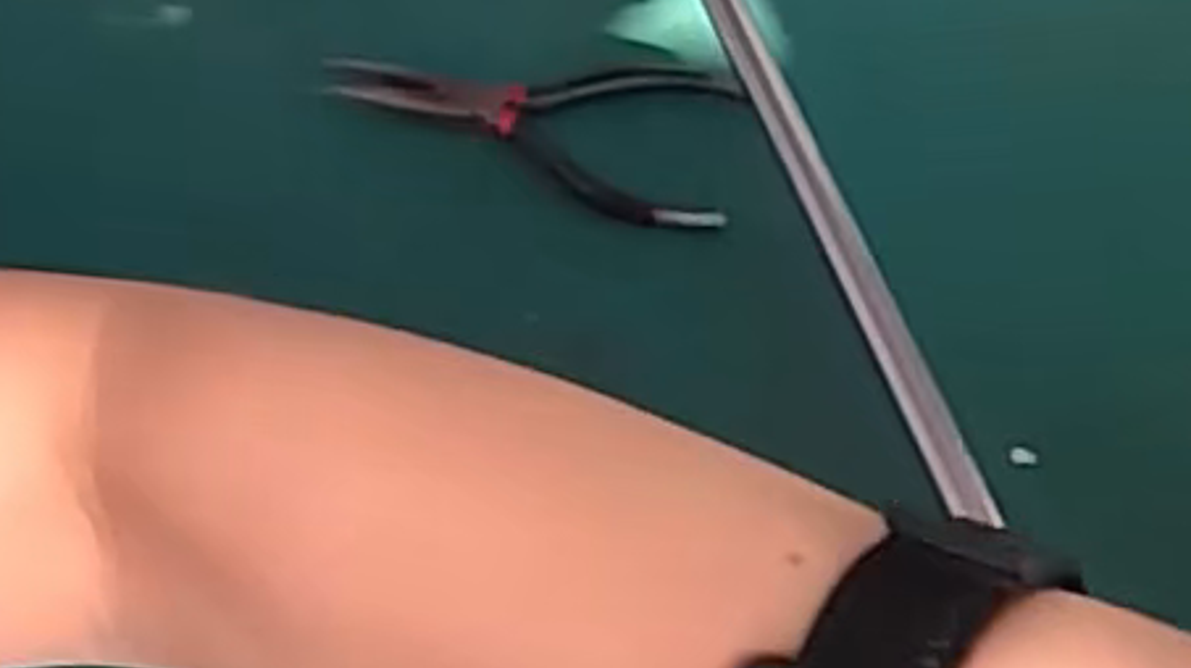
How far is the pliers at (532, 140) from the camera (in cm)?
48.7
